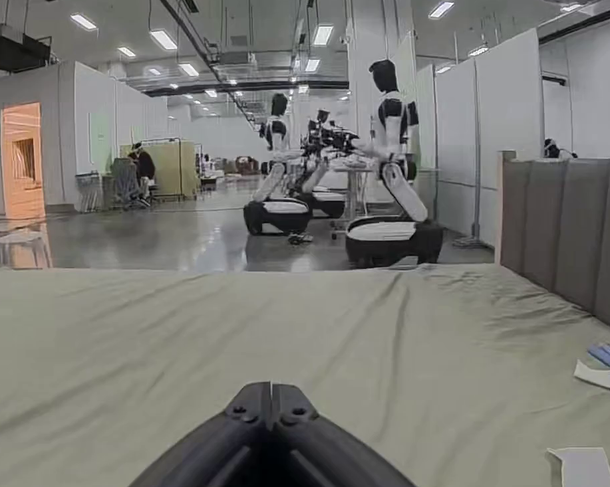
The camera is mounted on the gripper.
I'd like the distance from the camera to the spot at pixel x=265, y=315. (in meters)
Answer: about 0.822 m
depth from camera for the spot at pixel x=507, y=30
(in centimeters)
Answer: about 694.4 cm
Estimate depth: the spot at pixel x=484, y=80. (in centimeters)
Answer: about 298.4 cm
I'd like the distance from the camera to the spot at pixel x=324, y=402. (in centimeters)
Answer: about 50.1 cm
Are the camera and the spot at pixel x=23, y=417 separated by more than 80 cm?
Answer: no
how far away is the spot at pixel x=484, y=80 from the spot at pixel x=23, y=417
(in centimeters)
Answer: about 370.4 cm
